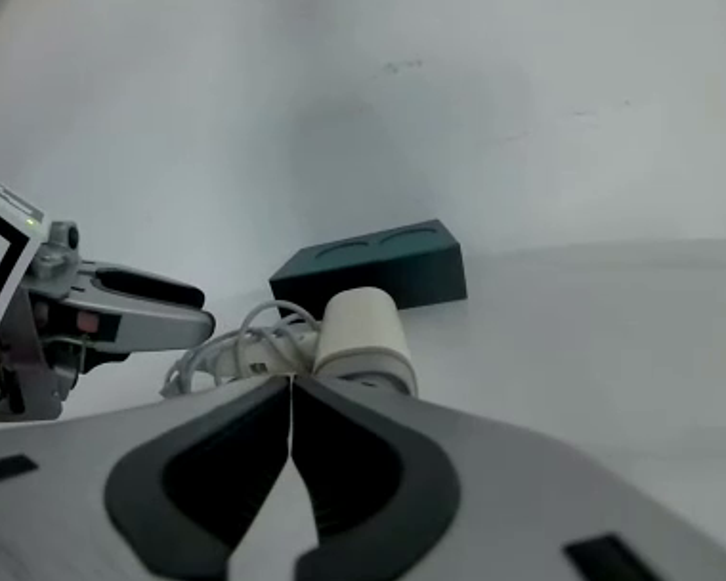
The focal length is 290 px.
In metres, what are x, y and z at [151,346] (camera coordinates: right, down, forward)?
(-0.131, 0.043, 0.156)

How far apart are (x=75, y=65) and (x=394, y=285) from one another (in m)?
0.910

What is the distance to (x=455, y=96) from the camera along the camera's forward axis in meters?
0.379

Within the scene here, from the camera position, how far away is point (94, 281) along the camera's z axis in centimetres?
14.6

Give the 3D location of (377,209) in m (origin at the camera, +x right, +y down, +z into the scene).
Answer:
(0.026, -0.129, 0.458)

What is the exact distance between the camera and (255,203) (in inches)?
18.48

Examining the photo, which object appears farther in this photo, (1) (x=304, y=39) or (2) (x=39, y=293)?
(1) (x=304, y=39)

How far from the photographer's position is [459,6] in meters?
0.318

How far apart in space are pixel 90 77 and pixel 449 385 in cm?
90.6

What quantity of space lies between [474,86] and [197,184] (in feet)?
1.685

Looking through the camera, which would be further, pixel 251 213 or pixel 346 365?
pixel 251 213

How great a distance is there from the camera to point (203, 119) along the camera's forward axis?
0.408m

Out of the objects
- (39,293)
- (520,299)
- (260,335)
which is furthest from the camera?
(520,299)

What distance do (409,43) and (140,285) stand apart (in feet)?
1.589

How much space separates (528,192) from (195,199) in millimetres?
589

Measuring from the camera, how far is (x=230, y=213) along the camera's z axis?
1.574 ft

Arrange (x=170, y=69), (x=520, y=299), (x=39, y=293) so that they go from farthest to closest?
1. (x=170, y=69)
2. (x=520, y=299)
3. (x=39, y=293)

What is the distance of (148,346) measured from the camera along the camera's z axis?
15.4 centimetres

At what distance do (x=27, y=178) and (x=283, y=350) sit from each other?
3.547ft

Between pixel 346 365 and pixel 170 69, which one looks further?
pixel 170 69

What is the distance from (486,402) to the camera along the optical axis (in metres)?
0.219

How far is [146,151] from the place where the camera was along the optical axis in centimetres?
43.7

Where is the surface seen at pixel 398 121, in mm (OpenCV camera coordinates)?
(64, -253, 400)
